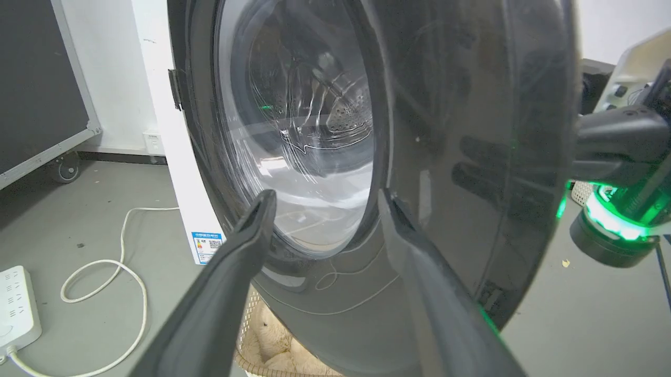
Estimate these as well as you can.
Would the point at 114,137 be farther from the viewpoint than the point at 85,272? Yes.
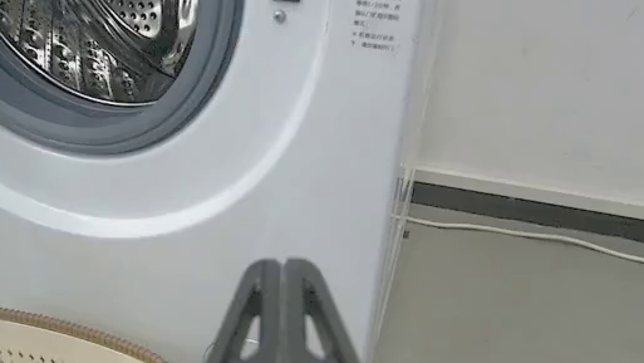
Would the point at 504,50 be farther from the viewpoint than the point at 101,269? Yes.
